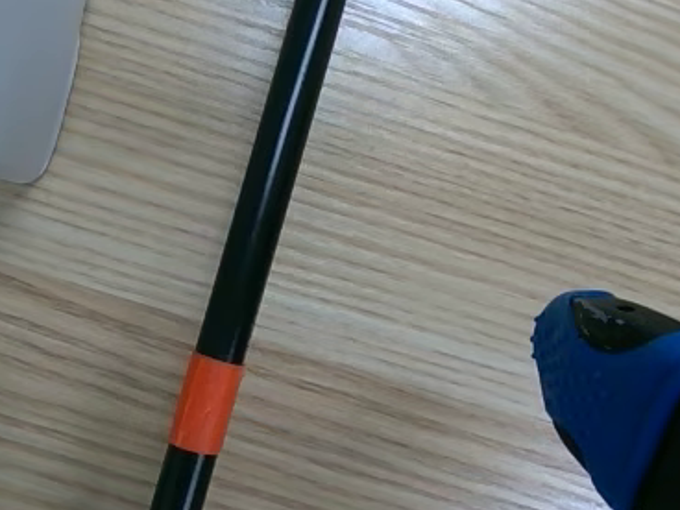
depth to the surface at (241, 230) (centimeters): 16
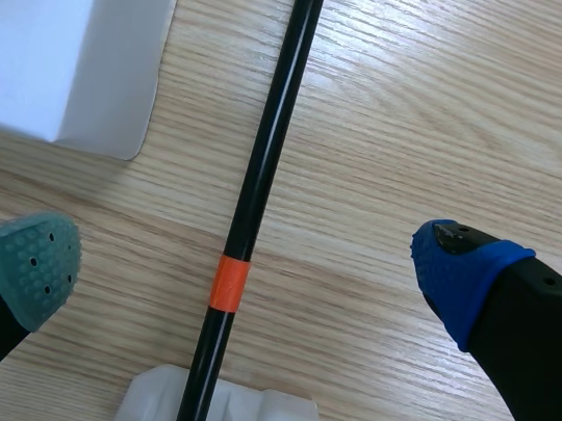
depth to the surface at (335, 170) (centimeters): 19
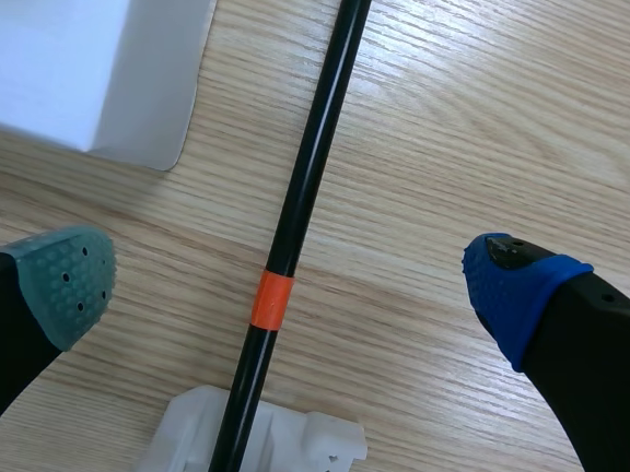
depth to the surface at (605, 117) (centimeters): 19
